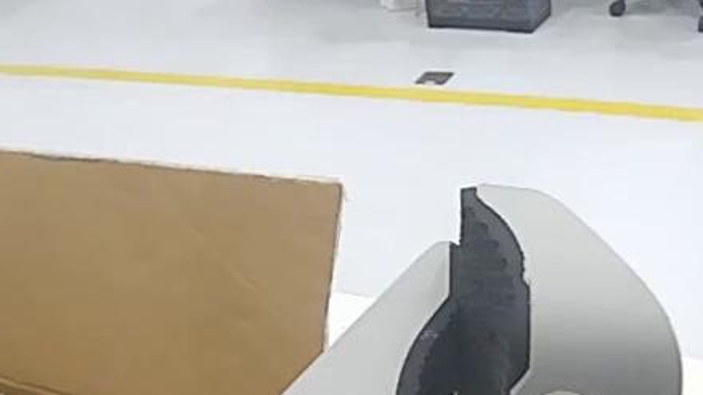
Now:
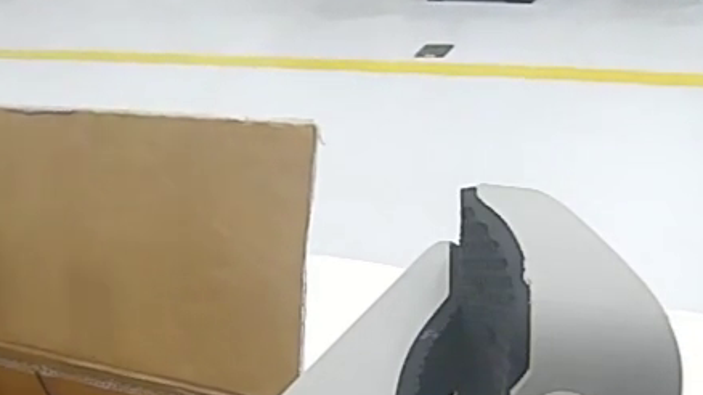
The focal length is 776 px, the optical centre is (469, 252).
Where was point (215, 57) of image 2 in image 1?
[216, 78]
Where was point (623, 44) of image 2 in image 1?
[622, 75]
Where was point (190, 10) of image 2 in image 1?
[191, 30]
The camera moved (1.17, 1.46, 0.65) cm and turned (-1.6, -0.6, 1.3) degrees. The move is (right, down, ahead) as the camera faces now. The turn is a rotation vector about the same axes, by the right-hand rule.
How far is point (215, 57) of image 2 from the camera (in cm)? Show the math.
In image 1: (216, 78)
Lens distortion: small
With the camera's turn undone = (216, 78) rotated by (1.6, 0.6, -1.3) degrees = (219, 61)
Parallax in x = 219 - 215 = 4 px, too small to triangulate
Depth ≈ 282.2 cm
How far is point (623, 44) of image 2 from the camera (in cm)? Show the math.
In image 1: (622, 75)
Lens distortion: small
With the camera's turn undone = (622, 75) rotated by (1.6, 0.6, -1.3) degrees = (627, 48)
Parallax in x = 627 - 623 = 4 px, too small to triangulate
Depth ≈ 243.4 cm
